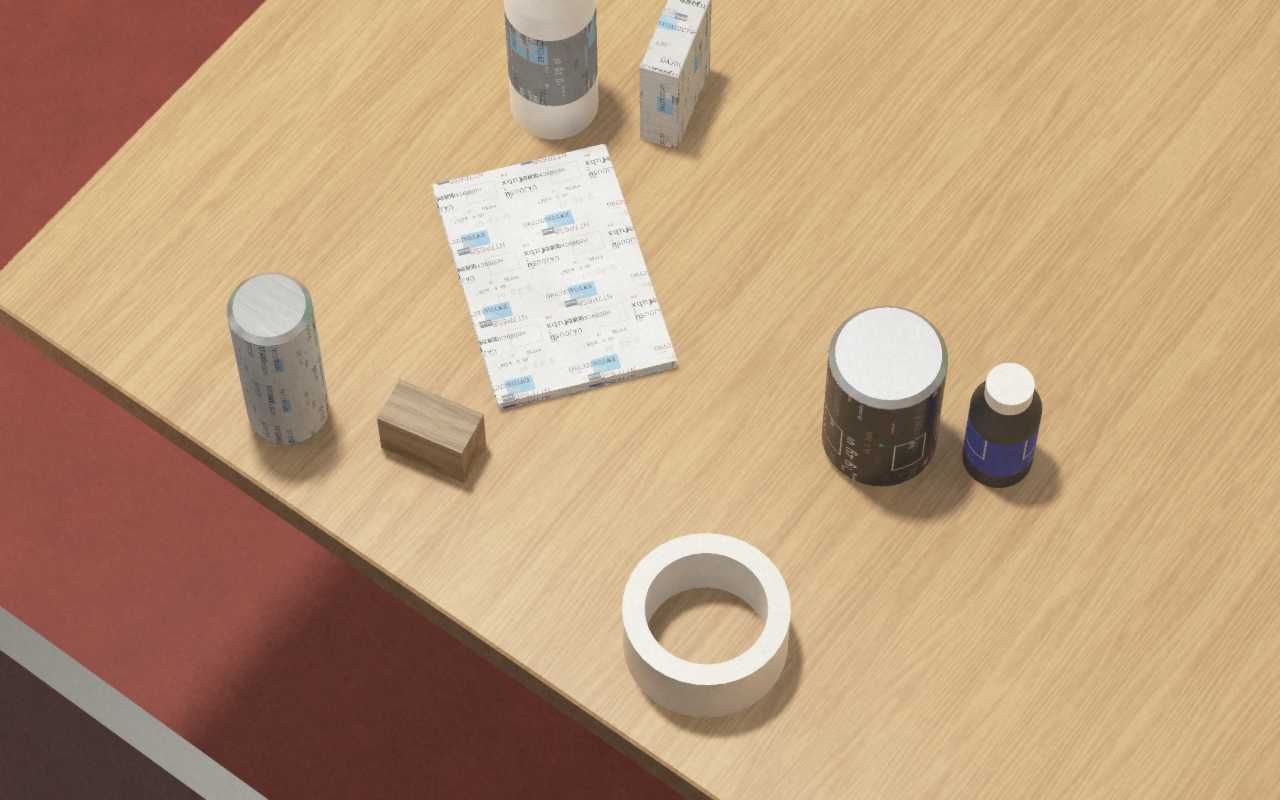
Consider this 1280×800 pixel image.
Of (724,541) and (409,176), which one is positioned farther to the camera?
(409,176)

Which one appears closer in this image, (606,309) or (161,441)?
(606,309)

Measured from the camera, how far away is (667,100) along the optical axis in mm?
2326

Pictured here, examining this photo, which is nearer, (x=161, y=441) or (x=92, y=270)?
(x=92, y=270)

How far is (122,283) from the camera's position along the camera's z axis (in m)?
2.32

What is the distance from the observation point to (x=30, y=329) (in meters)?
2.31

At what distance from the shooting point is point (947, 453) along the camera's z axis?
7.409ft

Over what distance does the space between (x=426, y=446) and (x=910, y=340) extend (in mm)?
315

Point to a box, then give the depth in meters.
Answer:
[674, 70], 2.302 meters

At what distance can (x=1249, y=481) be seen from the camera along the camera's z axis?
7.373 feet

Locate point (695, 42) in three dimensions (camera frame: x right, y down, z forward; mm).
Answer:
(37, -236, 2323)

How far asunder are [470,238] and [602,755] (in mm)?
712

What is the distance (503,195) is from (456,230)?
1.62 inches

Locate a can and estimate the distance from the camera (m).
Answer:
(883,395), 2.153 m

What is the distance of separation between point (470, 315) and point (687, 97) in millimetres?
210

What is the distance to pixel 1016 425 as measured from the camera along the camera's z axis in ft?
7.16

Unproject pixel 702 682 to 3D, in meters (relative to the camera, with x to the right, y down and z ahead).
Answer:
(0.038, 0.171, 2.127)

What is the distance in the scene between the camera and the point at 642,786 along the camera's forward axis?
289.7cm

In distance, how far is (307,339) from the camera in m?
2.17
